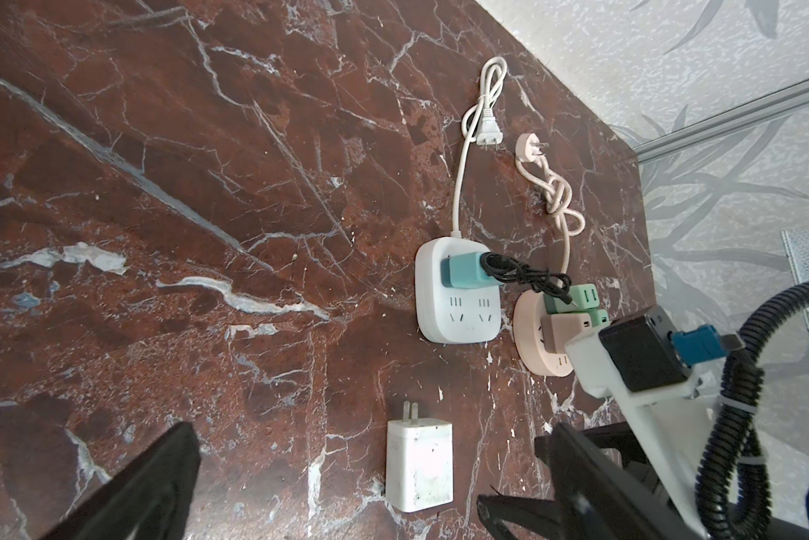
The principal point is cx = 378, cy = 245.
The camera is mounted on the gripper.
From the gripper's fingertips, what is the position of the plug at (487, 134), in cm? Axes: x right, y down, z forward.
(14.1, -18.5, 34.5)
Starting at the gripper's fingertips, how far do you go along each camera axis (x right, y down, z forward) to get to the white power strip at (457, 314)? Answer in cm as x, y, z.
(7.7, 0.9, 24.0)
